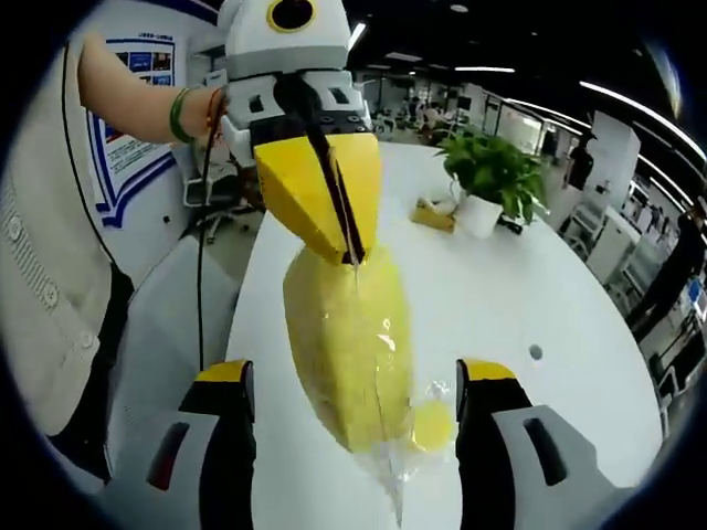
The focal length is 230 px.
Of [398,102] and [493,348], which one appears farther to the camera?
[398,102]

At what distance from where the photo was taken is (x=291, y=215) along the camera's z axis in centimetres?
7.1

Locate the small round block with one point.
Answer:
(434, 423)

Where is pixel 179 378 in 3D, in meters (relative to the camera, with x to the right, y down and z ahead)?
(-0.277, 0.185, 0.255)

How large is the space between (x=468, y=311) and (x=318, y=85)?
0.47 metres

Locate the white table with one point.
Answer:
(576, 277)

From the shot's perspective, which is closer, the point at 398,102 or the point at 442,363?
the point at 442,363

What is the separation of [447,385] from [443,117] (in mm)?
6013

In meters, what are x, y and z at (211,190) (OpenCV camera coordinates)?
(-1.129, -0.554, 1.530)

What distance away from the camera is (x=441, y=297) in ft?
1.54

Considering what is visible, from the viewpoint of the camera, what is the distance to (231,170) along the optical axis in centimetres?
166.4

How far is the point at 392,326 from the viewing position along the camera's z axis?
72mm

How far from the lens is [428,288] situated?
48.8 centimetres

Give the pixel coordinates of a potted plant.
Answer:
[493, 177]

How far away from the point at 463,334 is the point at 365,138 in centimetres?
42.3

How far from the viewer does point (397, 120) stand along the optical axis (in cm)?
487.8

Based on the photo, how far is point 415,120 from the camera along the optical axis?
188.07 inches

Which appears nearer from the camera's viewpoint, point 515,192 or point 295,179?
point 295,179

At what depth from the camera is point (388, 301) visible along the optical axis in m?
0.07

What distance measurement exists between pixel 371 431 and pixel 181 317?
1.245 feet

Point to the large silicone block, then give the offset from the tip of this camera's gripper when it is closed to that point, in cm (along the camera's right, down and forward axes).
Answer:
[347, 342], offset (-1.4, -3.0, -6.0)
